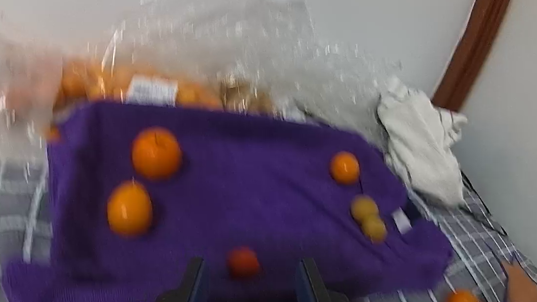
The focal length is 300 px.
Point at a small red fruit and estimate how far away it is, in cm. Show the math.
Pixel: (242, 261)
Edge pixels: (228, 268), (257, 257)
Apparent size = sqrt((257 - 228)**2 + (268 - 257)**2) = 31 px
Real size ~ 2.0 cm
Distance from the camera = focal length * real size / apparent size = 300 * 2.0 / 31 = 19.4 cm
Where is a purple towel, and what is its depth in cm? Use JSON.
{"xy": [257, 183], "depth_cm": 29.0}
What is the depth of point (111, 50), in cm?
30.6
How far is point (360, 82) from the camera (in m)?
0.447
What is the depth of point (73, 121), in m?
0.235
